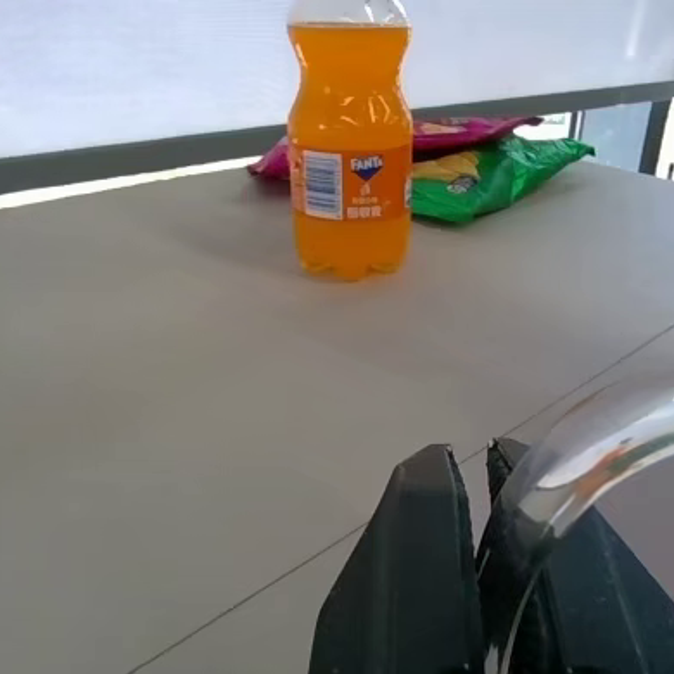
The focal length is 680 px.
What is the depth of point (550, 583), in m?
0.066
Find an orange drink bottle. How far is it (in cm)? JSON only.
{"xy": [351, 133], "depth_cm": 32.1}
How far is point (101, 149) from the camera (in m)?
0.578
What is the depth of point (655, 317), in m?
0.338
